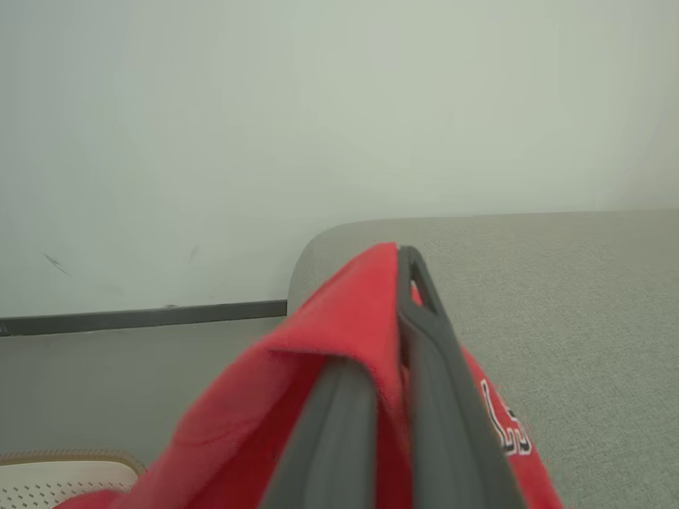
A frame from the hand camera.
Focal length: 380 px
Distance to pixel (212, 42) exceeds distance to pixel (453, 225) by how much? 87 mm
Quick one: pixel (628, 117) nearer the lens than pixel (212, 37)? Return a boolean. false
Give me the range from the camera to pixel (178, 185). 775 mm
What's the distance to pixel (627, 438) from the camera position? 256 mm
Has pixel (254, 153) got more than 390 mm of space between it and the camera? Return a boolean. true
